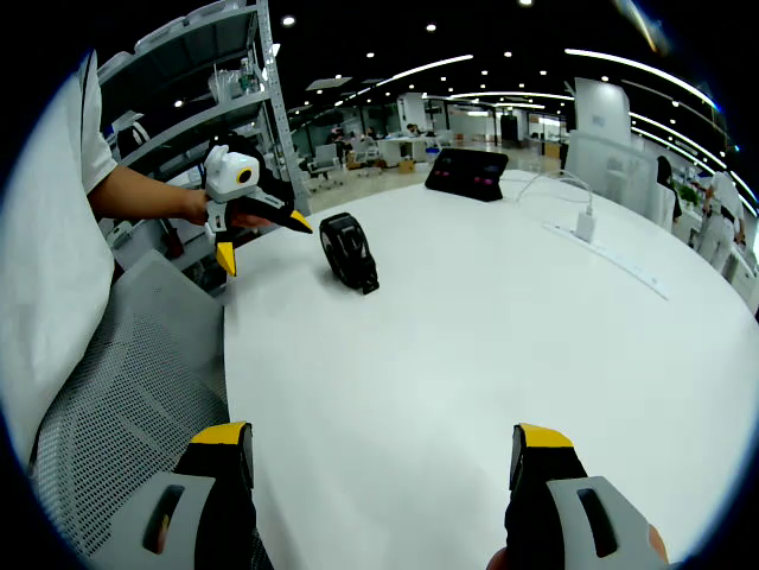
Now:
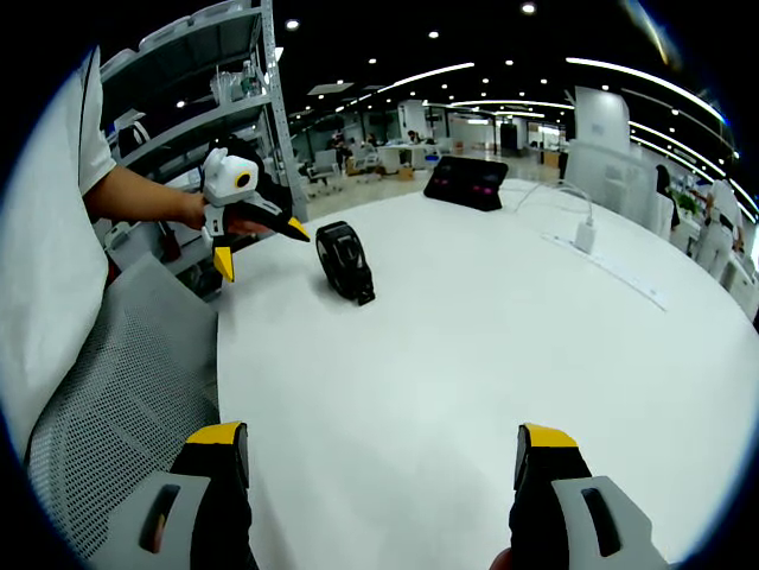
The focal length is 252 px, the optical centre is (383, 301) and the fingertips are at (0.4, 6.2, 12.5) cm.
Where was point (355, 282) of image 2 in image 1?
[359, 271]
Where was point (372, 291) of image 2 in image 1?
[376, 280]
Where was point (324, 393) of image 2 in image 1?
[329, 384]
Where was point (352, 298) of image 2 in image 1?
[357, 287]
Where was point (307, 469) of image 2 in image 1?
[313, 463]
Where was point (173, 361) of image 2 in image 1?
[180, 355]
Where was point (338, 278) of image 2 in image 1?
[343, 268]
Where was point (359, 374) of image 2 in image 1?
[364, 363]
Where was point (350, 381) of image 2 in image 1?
[355, 371]
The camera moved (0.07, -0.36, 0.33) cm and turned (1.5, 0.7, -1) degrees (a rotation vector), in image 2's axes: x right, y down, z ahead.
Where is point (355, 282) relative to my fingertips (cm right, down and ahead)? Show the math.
Match in image 1: (359, 271)
Lens distortion: small
With the camera's turn undone = (359, 271) rotated by (-1.5, -0.7, 1) degrees = (356, 277)
Parallax in y = 277 - 282 = -5 px, too small to triangulate
Depth ≈ 30.6 cm
Right of the camera = (x - centre x) * depth / focal length = (355 - 383) * 30.6 / 252 = -3.4 cm
Down from the camera = (y - centre y) * depth / focal length = (282 - 301) * 30.6 / 252 = -2.3 cm
From the fingertips = (right, down, depth) - fingertips = (-3.4, -2.3, 30.6) - (0.4, 6.2, 12.5) = (-3.8, -8.5, 18.1) cm
Between the fingers? no
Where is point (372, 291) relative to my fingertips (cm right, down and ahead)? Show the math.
Match in image 1: (376, 280)
Lens distortion: small
With the camera's turn undone = (376, 280) rotated by (-1.5, -0.7, 1) degrees = (373, 286)
Parallax in y = 286 - 291 = -5 px, too small to triangulate
Depth ≈ 32.3 cm
Right of the camera = (x - centre x) * depth / focal length = (372 - 383) * 32.3 / 252 = -1.4 cm
Down from the camera = (y - centre y) * depth / focal length = (291 - 301) * 32.3 / 252 = -1.3 cm
From the fingertips = (right, down, depth) - fingertips = (-1.4, -1.3, 32.3) - (0.4, 6.2, 12.5) = (-1.8, -7.5, 19.8) cm
Between the fingers? no
